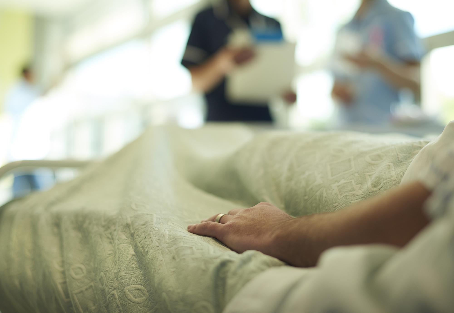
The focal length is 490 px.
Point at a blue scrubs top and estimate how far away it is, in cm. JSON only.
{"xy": [216, 40], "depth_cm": 208.7}
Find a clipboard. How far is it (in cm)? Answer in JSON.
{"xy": [263, 74], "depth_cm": 190.0}
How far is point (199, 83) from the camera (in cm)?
207.6
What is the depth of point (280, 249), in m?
0.88
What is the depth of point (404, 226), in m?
0.77
